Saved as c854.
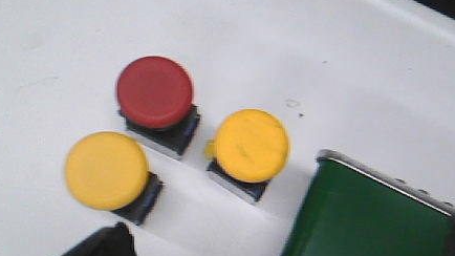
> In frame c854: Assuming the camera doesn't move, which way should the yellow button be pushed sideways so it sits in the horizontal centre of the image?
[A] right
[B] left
A
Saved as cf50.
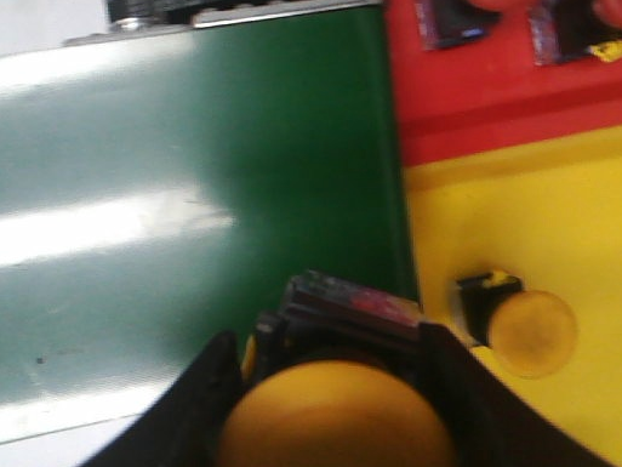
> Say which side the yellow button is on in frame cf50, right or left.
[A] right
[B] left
A
